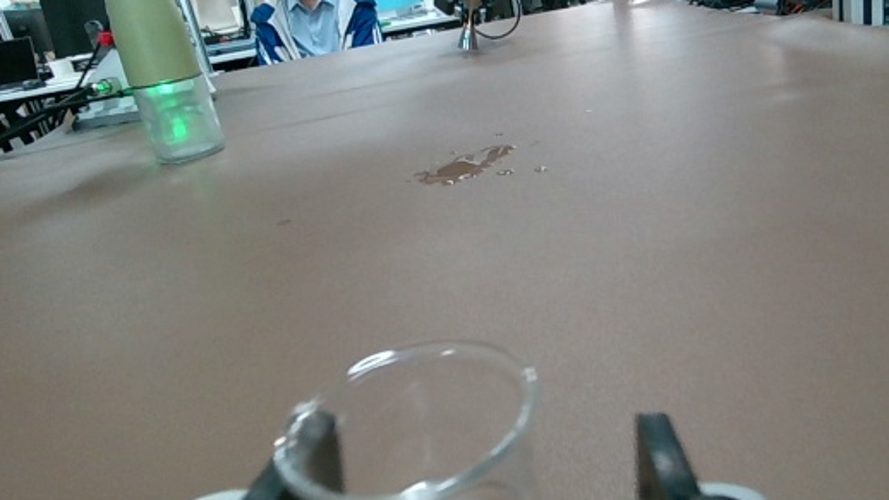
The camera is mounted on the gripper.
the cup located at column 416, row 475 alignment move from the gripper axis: Left 23 mm / down 28 mm.
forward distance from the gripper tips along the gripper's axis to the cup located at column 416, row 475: 29 mm.
